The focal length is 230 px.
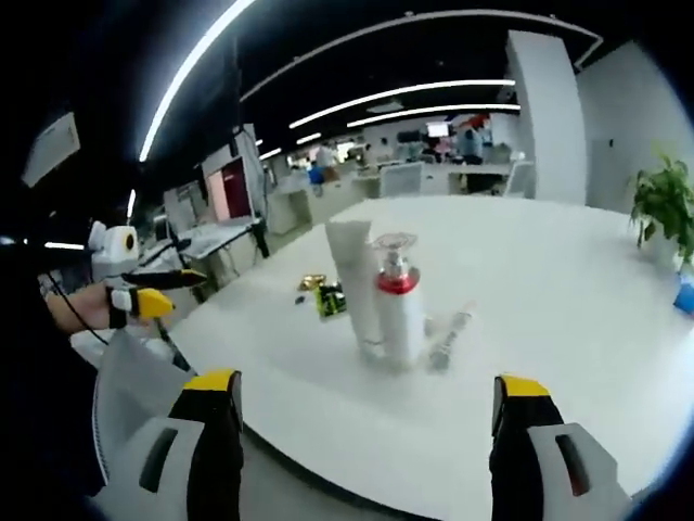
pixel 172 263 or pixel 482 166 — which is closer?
pixel 172 263

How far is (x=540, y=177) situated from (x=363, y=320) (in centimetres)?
286.2

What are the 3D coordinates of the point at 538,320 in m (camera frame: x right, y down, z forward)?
(0.279, 0.078, 0.276)

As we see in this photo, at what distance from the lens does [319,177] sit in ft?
9.70

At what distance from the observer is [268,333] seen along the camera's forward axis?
388mm

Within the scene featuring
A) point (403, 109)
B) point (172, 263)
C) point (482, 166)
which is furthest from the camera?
point (403, 109)

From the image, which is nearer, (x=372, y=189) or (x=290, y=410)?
(x=290, y=410)

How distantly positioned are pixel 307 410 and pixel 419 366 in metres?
0.15

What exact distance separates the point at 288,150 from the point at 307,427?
5.95 meters

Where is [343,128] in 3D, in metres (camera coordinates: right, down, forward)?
(-0.452, -3.614, 5.024)

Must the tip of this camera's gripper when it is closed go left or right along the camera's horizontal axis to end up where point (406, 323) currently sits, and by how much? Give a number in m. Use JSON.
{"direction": "right", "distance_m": 0.036}

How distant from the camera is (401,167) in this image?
1.76 m

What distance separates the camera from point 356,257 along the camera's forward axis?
23.2 centimetres

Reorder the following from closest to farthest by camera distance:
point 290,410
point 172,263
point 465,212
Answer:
point 290,410, point 465,212, point 172,263

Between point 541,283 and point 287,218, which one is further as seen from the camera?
point 287,218

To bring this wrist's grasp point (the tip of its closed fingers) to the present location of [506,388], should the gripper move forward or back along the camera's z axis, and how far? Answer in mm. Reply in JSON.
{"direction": "back", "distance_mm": 49}

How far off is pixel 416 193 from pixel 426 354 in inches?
76.18

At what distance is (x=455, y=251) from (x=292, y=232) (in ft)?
11.44

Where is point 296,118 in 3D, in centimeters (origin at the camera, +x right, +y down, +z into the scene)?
(-154.4, -364.3, 447.1)

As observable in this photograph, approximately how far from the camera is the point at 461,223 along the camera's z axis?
27.50 inches

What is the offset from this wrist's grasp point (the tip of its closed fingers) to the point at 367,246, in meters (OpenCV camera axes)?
(-0.005, -0.079, 0.095)

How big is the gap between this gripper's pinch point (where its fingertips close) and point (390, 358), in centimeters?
16.4

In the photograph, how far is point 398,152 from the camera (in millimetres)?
5252

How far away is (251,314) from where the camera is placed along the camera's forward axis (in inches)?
18.09

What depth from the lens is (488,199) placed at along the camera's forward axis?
921 millimetres

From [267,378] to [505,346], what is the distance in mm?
344

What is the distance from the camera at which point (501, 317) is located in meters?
0.31
